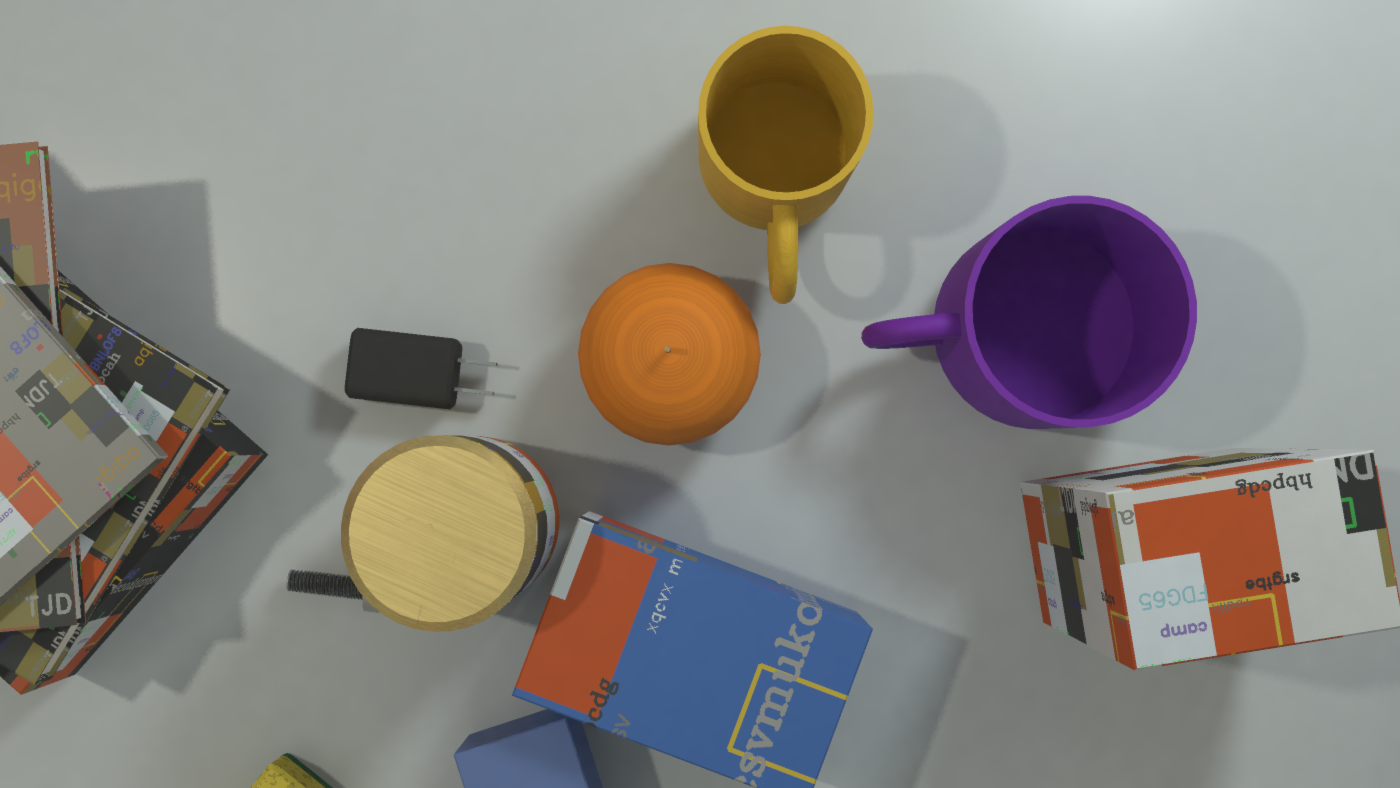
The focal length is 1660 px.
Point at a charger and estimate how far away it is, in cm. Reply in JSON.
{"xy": [406, 368], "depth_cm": 71.0}
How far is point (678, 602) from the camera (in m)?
0.662
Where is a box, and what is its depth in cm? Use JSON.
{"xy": [693, 656], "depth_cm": 66.1}
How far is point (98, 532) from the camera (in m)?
0.653
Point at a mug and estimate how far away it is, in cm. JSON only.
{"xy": [1060, 316], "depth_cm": 73.0}
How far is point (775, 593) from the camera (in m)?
0.662
